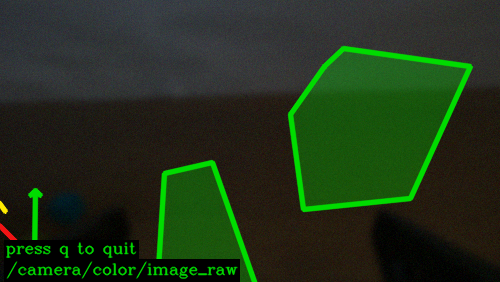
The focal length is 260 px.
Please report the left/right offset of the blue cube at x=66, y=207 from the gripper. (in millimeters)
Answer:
Left by 226 millimeters
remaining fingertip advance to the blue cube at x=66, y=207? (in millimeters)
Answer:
Around 158 millimeters
